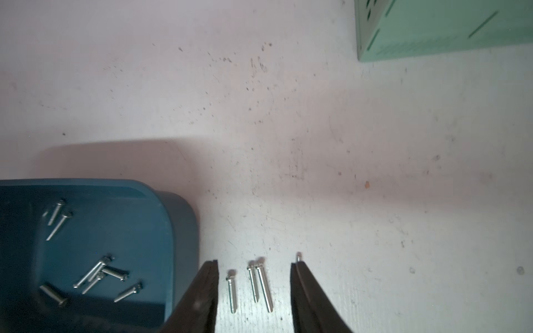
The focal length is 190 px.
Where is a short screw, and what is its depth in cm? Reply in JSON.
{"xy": [62, 202], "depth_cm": 24.2}
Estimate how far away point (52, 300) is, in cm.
22.9
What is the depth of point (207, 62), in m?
0.235
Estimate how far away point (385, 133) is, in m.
0.188
